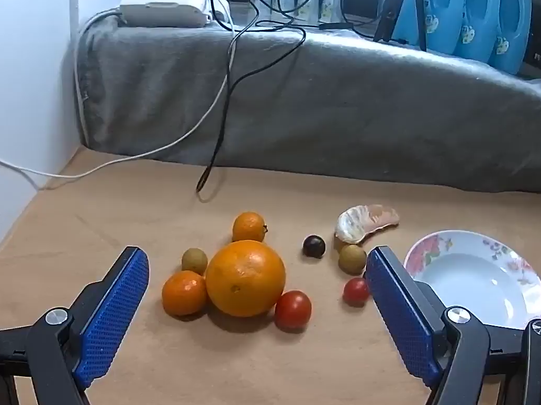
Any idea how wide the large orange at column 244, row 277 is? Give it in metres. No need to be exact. 0.06
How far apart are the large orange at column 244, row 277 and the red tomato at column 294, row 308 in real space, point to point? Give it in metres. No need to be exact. 0.05
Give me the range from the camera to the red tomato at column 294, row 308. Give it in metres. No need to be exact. 0.24
